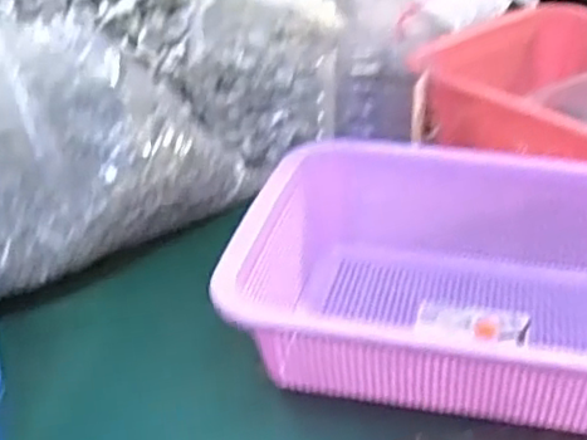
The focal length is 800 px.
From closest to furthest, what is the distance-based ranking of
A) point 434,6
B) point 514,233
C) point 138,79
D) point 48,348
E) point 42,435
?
point 42,435 < point 48,348 < point 514,233 < point 138,79 < point 434,6

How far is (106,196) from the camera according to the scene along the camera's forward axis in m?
0.502

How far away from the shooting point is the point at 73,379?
44.1 centimetres

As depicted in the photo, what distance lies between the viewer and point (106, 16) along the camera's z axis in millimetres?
730

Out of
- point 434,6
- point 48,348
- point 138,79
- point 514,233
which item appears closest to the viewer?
point 48,348

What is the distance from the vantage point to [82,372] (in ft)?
1.461

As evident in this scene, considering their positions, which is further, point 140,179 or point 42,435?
point 140,179

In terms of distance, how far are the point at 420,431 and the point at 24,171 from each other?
0.949 ft

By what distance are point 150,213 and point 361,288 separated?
0.481 ft

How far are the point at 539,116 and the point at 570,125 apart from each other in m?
0.024

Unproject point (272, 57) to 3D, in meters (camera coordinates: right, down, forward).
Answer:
(-0.016, -0.127, 0.624)

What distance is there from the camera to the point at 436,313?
1.586ft

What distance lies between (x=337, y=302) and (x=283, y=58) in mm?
224

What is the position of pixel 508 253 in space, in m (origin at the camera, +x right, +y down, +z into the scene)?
(0.142, 0.022, 0.516)

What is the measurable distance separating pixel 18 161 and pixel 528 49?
1.500ft

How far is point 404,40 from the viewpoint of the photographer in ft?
2.420

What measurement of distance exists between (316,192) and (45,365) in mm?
200

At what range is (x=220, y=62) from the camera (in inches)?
24.27

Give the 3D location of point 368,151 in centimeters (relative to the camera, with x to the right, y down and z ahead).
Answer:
(5.0, -4.5, 52.5)

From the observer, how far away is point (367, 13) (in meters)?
0.752

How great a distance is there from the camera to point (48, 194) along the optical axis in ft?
1.651

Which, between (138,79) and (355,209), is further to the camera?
(138,79)

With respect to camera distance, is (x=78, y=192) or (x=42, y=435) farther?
(x=78, y=192)
